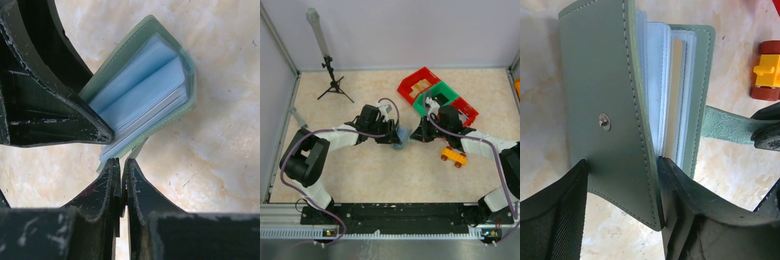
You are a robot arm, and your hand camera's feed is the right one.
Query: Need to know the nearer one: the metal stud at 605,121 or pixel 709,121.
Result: The nearer one is the metal stud at 605,121.
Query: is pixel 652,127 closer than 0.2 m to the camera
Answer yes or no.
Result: yes
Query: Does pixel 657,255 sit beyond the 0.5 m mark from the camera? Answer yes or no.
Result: no
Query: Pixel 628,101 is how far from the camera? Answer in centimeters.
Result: The camera is 10.3 cm from pixel 628,101.
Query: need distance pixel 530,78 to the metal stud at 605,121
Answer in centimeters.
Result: Somewhere around 5.5 cm.
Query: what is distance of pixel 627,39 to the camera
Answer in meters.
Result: Estimated at 0.096 m.
